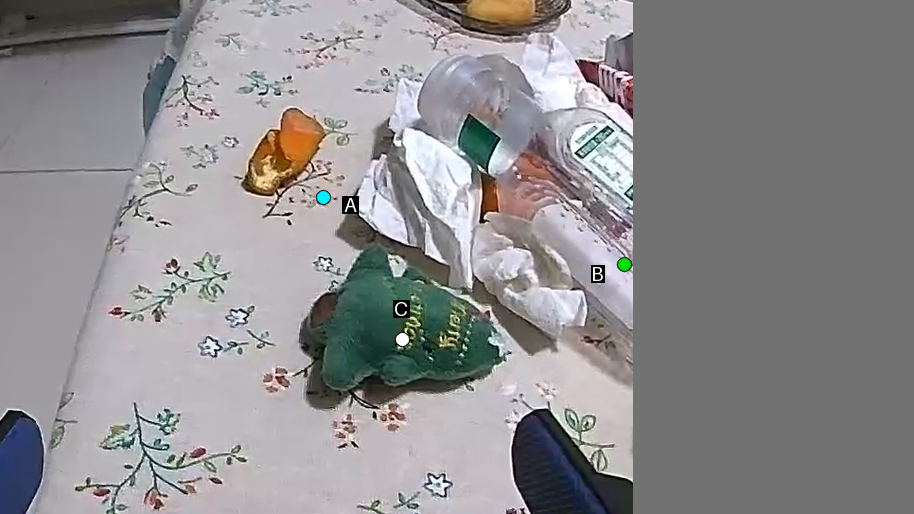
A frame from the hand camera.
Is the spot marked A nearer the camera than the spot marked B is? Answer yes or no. no
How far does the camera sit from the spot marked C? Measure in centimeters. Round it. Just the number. 20
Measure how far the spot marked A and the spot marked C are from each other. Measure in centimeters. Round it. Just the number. 11
